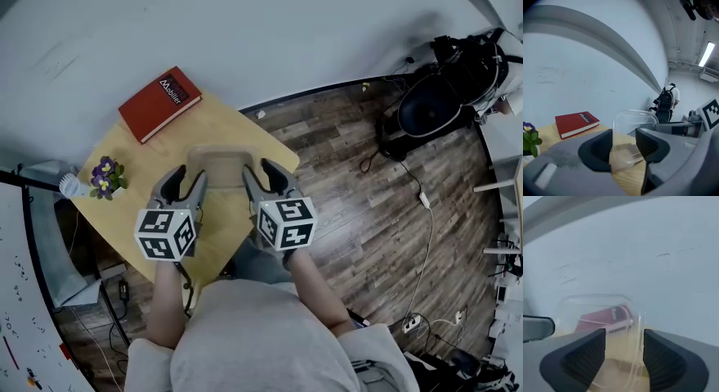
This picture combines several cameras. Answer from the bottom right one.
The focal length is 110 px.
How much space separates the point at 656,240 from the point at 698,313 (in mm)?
531

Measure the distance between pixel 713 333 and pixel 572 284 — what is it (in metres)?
1.052

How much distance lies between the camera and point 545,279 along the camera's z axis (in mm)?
706

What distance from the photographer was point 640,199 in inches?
18.84

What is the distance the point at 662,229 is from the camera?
51.9 cm

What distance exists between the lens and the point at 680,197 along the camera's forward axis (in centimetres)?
44.0

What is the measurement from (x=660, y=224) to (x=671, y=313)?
1.756 ft

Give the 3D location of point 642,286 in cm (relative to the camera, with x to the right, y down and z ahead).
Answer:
(12.4, -4.3, 62.5)

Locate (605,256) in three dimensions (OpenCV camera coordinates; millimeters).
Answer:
(-92, -215, 604)

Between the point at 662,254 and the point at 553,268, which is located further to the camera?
the point at 553,268

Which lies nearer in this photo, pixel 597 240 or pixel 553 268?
pixel 597 240

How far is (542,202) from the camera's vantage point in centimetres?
43.7

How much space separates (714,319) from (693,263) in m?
0.431

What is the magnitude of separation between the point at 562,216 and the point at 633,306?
0.743m

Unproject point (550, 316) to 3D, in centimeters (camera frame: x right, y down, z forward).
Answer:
(-54.4, 18.7, 78.5)

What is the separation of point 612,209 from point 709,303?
0.847 meters

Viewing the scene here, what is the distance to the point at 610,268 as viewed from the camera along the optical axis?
621 millimetres

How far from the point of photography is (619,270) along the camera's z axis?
2.028 ft

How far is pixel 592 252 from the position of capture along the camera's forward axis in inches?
23.86

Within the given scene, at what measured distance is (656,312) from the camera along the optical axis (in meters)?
0.659

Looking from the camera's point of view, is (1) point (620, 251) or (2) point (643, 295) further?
(2) point (643, 295)
